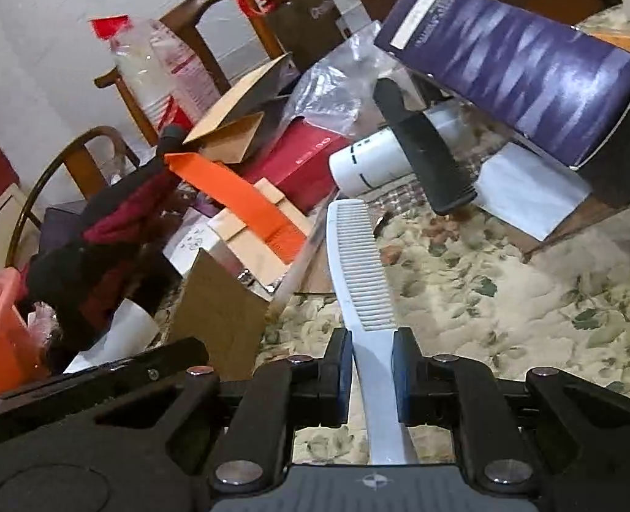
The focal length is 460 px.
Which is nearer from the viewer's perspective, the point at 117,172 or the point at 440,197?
the point at 440,197

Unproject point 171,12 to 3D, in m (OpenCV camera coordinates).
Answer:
(-0.342, -0.538, 0.900)

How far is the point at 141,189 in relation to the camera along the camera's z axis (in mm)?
367

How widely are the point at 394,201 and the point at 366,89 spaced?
103 mm

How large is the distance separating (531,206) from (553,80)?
0.071m

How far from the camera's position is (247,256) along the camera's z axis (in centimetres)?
31.0

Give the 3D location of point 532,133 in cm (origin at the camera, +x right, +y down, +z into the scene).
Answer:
(9.1, -5.1, 17.3)

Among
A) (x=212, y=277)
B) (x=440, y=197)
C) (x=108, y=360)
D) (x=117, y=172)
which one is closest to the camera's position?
(x=440, y=197)

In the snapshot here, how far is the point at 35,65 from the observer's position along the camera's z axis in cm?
132.2

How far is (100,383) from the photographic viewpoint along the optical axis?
14.0 centimetres

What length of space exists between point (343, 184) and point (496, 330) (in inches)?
6.43

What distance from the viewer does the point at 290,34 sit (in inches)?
15.84

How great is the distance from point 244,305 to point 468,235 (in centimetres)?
13.6

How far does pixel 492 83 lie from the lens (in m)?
0.196

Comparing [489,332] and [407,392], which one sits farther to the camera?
[489,332]

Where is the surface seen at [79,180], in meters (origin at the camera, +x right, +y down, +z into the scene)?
(-0.843, -0.252, 1.467)

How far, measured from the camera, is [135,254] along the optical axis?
14.19 inches

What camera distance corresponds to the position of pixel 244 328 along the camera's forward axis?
0.875ft

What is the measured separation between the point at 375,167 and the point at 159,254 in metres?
0.205

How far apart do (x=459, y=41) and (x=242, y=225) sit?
0.188m

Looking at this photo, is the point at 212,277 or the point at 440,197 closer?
the point at 440,197

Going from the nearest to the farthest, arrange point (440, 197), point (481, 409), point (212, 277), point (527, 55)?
point (481, 409), point (527, 55), point (440, 197), point (212, 277)

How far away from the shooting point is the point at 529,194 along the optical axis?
0.221m
